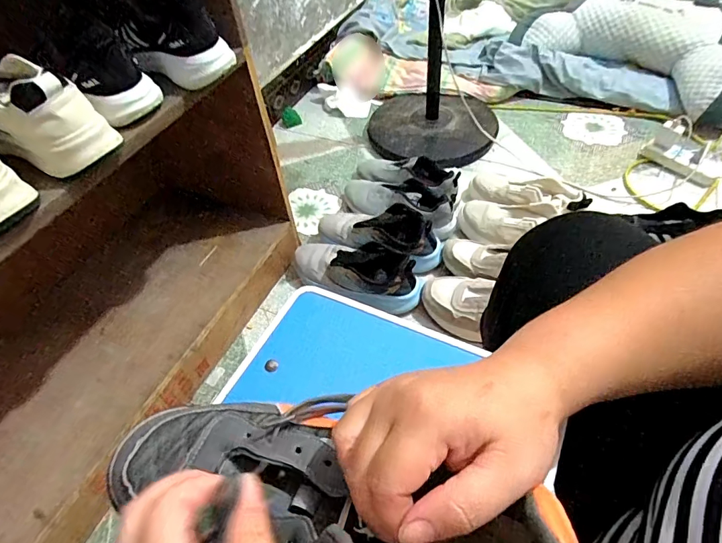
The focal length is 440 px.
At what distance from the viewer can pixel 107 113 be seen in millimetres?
534

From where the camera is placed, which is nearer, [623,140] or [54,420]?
[54,420]

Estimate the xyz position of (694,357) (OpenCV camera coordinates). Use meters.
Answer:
(0.192, 0.050, 0.252)

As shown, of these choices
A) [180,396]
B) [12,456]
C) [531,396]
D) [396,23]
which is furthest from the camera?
[396,23]

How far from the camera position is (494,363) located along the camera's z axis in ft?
0.765

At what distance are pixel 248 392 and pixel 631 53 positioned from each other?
1.366 meters

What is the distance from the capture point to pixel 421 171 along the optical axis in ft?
3.476

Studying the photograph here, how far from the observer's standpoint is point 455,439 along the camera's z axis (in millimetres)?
192

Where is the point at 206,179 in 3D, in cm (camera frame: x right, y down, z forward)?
(-29.7, -17.7, 83.8)

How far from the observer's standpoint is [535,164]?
115.0 centimetres

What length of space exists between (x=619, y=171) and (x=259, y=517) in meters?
1.209

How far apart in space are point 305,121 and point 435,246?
700mm

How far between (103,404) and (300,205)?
642mm

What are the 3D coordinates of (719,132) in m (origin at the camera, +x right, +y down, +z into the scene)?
(0.915, -0.353, 1.115)

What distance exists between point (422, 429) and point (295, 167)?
1.138 m

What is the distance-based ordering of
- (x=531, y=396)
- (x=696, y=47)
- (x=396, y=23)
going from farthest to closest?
(x=396, y=23), (x=696, y=47), (x=531, y=396)

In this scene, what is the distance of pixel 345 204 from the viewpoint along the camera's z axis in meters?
1.104

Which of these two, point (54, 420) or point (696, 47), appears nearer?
point (54, 420)

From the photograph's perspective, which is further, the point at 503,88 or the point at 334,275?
the point at 503,88

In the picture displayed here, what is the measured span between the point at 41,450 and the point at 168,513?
0.619m

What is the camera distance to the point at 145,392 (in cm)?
69.3

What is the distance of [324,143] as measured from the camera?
1.329 m

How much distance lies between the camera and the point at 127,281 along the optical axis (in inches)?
34.99
